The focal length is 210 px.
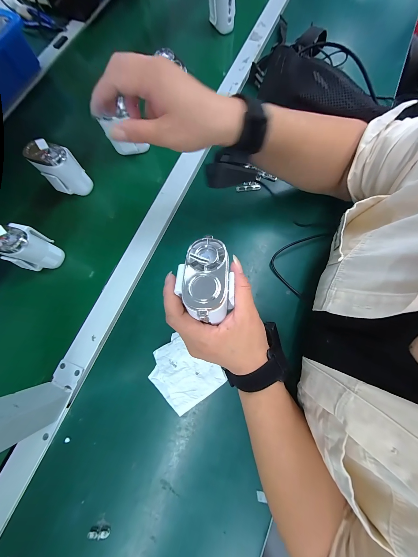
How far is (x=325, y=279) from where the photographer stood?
9.41 inches

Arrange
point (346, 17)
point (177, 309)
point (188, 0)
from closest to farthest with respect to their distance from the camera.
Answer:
1. point (177, 309)
2. point (346, 17)
3. point (188, 0)

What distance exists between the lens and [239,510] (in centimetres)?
27.0

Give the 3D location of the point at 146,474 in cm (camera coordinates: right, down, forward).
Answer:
(-8.2, 25.3, 28.0)

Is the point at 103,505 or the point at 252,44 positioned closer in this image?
the point at 103,505

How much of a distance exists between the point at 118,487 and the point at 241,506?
0.520ft

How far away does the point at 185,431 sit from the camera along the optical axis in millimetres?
286

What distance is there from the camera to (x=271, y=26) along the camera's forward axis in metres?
0.457

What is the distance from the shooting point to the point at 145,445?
0.289 meters

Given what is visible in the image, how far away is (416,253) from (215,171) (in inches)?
8.24

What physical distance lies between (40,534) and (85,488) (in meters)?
0.066

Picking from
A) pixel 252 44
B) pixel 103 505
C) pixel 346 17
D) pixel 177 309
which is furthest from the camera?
pixel 346 17

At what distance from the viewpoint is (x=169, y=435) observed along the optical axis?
28.8cm

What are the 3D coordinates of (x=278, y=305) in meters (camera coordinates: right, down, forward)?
(0.105, 0.040, 0.316)

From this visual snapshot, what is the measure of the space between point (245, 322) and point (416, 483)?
0.141 meters

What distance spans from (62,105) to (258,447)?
836 mm

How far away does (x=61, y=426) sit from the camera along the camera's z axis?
29.3 centimetres

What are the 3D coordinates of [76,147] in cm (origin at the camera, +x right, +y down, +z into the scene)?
(-38.2, -37.7, 58.5)

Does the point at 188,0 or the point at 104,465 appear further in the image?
the point at 188,0

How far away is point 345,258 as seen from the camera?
0.723ft

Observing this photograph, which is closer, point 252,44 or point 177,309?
point 177,309

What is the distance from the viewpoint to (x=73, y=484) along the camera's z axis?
28.0 cm

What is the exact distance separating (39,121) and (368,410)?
0.811 metres
